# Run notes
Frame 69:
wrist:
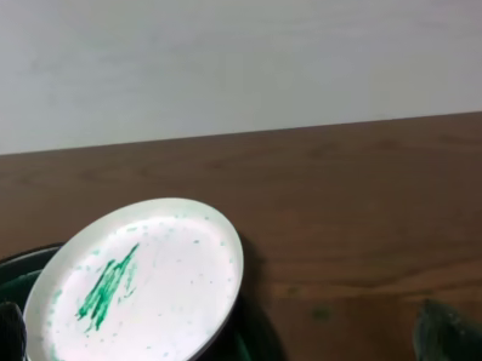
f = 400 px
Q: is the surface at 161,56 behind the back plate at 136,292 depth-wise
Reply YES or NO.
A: YES.
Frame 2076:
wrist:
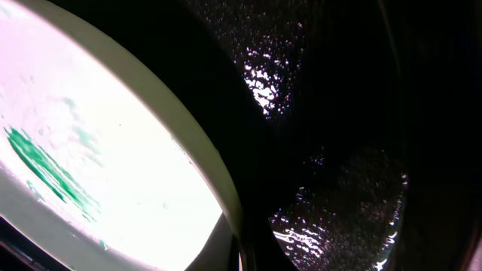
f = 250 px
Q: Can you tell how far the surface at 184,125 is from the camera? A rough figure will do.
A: It's roughly 3 inches from the lens.
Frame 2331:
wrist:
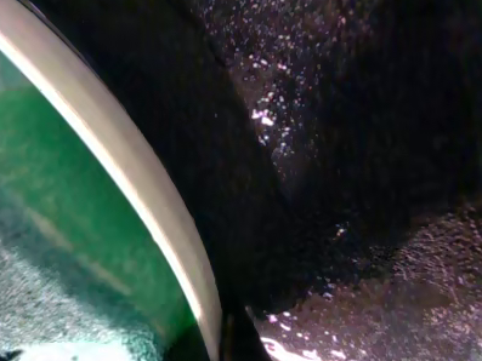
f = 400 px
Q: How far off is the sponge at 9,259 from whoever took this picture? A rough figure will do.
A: About 3 inches from the camera.
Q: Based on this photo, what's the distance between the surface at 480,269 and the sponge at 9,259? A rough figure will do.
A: 4 inches
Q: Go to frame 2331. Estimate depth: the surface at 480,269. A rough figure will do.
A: The surface at 480,269 sits about 3 inches away.
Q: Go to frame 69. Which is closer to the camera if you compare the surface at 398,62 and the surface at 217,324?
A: The surface at 217,324, by the look of it.
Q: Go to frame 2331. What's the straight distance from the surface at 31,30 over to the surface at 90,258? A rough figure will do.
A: approx 2 inches
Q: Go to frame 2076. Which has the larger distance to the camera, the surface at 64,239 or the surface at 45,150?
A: The surface at 64,239 is more distant.
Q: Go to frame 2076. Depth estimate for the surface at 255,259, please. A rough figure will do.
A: Maybe 2 inches.
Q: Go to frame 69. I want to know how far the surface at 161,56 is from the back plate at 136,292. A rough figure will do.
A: 14 inches or so.
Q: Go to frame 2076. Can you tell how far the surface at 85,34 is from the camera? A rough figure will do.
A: Looks like 3 inches.
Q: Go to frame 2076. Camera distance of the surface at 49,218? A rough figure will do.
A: 7 inches, roughly.
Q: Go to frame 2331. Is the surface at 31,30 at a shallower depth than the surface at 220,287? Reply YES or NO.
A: YES.
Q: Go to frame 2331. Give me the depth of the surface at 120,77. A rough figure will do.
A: 3 inches or so.
